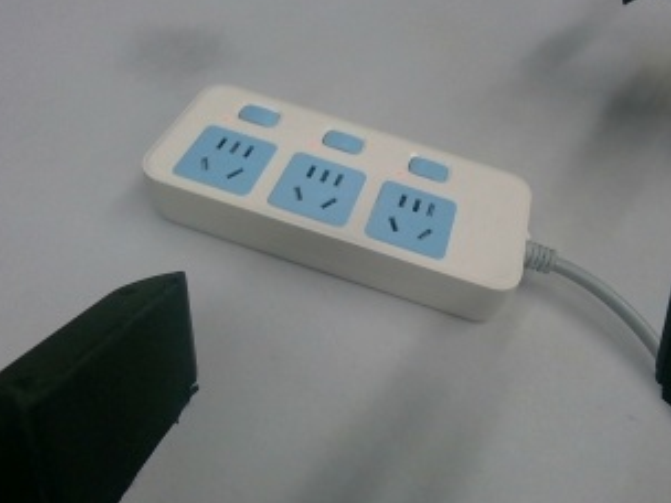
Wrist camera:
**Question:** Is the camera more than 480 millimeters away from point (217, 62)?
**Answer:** no

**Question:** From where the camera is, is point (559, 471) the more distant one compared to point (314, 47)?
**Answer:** no

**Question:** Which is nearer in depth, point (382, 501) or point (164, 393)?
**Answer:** point (164, 393)

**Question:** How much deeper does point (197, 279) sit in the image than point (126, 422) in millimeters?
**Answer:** 136

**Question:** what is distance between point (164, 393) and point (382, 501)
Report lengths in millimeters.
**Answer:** 111

